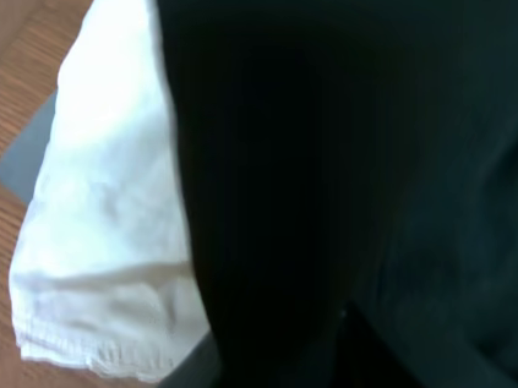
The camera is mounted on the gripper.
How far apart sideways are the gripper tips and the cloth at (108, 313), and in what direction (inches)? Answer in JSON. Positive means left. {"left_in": 3.5}
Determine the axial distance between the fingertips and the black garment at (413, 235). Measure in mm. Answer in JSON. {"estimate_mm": 107}
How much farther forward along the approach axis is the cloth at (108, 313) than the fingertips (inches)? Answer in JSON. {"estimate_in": 2.7}
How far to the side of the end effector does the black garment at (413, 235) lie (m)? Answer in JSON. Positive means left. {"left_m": -0.063}
